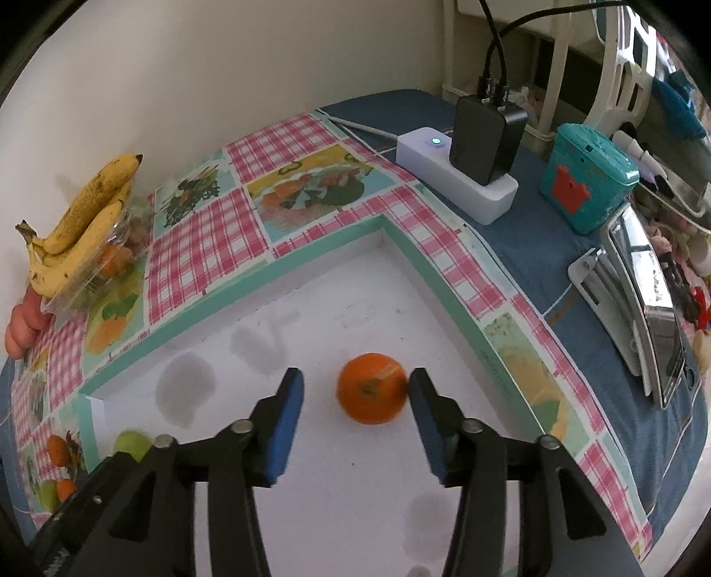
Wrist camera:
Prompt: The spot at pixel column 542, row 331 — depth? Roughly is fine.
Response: 153 mm

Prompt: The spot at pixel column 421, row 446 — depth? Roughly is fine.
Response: 130 mm

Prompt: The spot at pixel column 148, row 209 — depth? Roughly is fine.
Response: 250 mm

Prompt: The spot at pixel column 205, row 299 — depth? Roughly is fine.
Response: 153 mm

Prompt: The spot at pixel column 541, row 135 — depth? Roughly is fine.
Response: 255 mm

